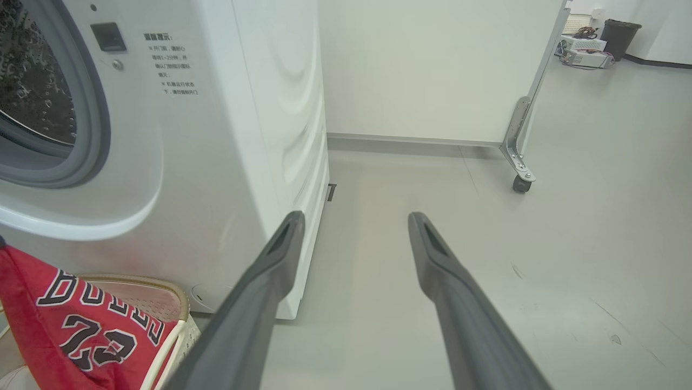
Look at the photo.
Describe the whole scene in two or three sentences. A white front-loading washing machine stands on the left, with a basket in front of it and a red garment with white lettering draped over the basket. Two grey gripper fingers reach in from the bottom over a pale, mostly empty floor. Behind them is a white panel on a wheeled stand, and a dark bin and some clutter sit in the far background.
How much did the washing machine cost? The photo doesn't show what the washing machine cost, so I can't tell.
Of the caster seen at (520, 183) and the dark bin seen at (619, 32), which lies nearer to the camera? The caster.
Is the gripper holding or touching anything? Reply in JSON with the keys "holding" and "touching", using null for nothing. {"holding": null, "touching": null}
